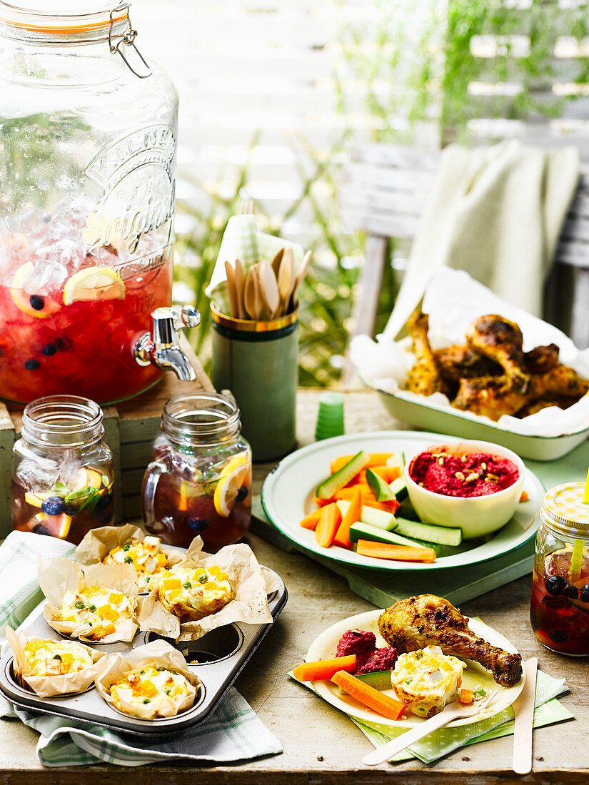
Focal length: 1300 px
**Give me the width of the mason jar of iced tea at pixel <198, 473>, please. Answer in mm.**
roughly 94 mm

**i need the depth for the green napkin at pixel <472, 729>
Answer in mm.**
roughly 997 mm

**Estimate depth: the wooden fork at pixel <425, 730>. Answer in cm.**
roughly 96.9 cm

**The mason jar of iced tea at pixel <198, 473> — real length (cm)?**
roughly 14.1 cm

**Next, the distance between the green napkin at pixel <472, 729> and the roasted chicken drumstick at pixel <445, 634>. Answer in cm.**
roughly 8.0 cm

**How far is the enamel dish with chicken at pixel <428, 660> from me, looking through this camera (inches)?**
roughly 40.2 in

